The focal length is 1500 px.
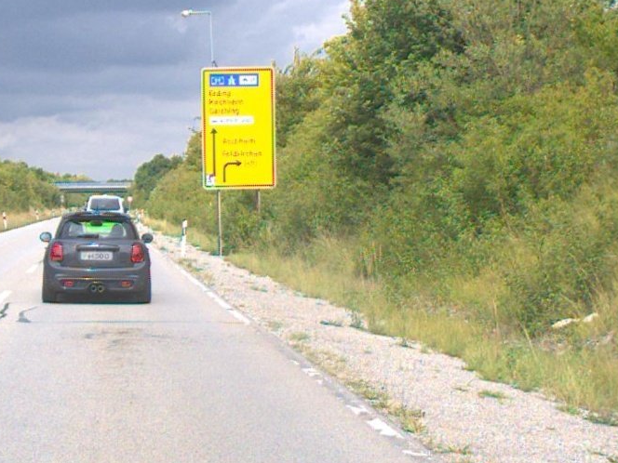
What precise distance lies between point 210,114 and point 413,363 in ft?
112

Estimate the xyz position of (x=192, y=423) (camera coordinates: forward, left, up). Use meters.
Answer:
(10.60, 0.83, -1.29)

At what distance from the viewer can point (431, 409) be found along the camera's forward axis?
11.7 m

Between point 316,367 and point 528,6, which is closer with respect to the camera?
point 316,367

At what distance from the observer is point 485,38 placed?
30.2m

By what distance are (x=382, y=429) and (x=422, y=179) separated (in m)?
21.1

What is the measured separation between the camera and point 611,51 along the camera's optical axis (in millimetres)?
29190

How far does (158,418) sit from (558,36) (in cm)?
1983

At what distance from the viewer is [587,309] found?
19547mm

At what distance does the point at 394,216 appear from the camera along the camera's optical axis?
29.8m

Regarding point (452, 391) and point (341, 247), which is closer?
point (452, 391)

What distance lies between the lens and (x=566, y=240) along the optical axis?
22.4m

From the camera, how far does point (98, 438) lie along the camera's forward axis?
9.81 metres

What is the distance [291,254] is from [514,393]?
2871cm

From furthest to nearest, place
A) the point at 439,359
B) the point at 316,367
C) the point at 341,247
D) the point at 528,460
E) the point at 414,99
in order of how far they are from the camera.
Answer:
the point at 341,247 → the point at 414,99 → the point at 439,359 → the point at 316,367 → the point at 528,460

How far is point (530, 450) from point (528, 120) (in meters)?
17.2

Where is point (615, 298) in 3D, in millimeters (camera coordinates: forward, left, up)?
(17781, -3492, -736)

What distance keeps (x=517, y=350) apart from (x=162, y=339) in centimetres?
396

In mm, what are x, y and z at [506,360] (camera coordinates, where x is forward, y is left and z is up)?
(16371, -2086, -1306)

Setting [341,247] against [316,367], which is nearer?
[316,367]

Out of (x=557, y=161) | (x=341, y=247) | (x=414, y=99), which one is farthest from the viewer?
(x=341, y=247)

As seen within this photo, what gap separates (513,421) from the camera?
11.6 meters

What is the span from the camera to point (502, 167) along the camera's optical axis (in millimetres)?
26322
